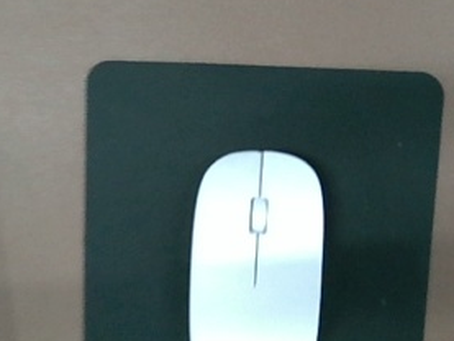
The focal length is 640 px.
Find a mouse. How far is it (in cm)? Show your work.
Pixel: (256, 254)
Edge pixels: (191, 269), (322, 275)
Span in pixels = sqrt((322 - 191)^2 + (275 - 269)^2) = 131 px
Real span ≈ 5.9 cm
Depth = focal length * real span / span in pixels = 640 * 5.9 / 131 = 28.8 cm
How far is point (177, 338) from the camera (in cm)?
31.2
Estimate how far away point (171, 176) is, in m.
0.302
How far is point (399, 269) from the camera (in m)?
0.300
